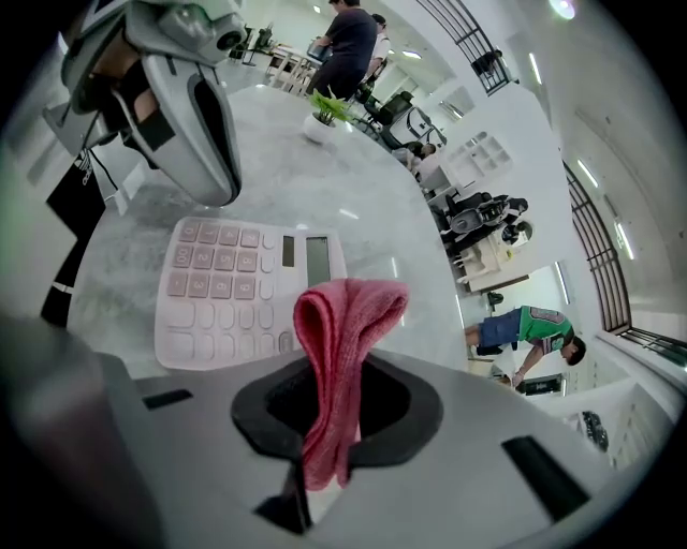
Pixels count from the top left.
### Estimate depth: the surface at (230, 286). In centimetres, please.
10.6

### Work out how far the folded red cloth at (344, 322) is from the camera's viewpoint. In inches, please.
3.4

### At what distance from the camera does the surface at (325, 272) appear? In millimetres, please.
138

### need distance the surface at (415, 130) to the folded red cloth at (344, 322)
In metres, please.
3.971

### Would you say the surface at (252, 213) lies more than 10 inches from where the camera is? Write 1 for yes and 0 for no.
0

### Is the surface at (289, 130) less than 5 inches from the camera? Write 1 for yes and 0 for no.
0

